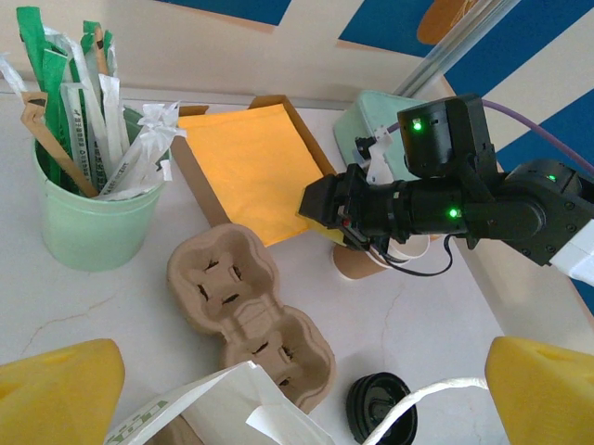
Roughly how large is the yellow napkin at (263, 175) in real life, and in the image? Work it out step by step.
True size ≈ 20.6 cm
Opposite edges: (229, 113), (296, 233)
Size in the image = √((296 - 229)² + (233 - 113)²) = 137 px
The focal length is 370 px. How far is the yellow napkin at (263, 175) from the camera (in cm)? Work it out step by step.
Distance = focal length × true size / size in the image = 370 × 20.6 / 137 = 55.6 cm
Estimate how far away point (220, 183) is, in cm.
48.3
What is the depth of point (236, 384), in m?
0.201
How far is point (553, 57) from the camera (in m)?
0.633
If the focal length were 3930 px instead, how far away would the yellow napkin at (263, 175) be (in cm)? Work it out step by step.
Distance = focal length × true size / size in the image = 3930 × 20.6 / 137 = 590.9 cm
